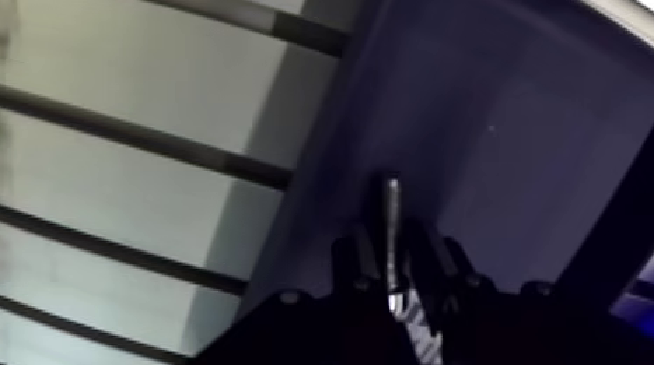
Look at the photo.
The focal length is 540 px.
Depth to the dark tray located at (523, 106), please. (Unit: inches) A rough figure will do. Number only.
6
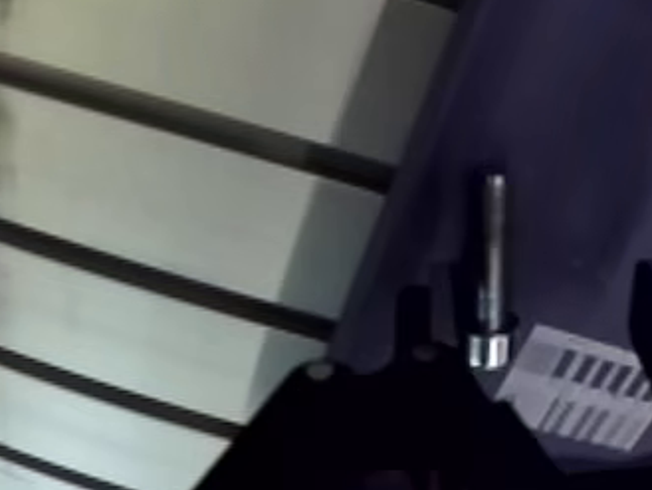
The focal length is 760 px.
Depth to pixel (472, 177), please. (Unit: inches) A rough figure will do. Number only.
7
